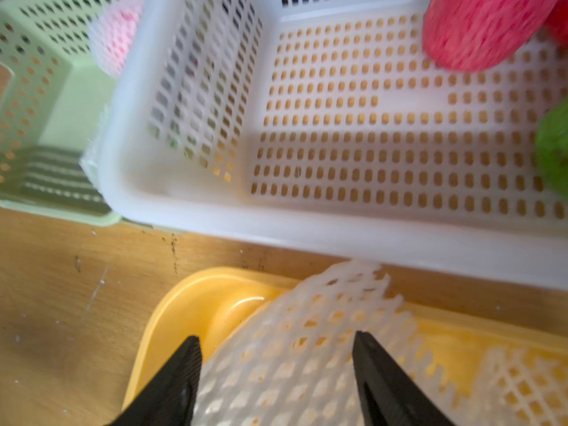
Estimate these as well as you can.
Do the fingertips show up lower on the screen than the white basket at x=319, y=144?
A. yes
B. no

A

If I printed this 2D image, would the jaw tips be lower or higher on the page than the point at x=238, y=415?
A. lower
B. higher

B

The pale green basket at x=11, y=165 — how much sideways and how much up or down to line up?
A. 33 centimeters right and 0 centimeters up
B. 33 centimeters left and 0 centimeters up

B

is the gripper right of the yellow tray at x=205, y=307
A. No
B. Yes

B

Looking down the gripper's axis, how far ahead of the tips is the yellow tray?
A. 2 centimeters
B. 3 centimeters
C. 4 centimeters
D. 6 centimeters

D

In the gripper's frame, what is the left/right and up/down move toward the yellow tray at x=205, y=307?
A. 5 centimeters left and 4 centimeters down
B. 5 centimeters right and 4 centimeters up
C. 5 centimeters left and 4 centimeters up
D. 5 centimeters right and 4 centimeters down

A

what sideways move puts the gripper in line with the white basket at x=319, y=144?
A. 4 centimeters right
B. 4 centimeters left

A

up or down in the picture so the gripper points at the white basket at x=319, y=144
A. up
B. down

A

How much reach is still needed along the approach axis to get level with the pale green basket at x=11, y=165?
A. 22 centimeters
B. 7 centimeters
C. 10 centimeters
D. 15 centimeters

A

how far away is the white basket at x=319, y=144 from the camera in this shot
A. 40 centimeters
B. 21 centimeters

B

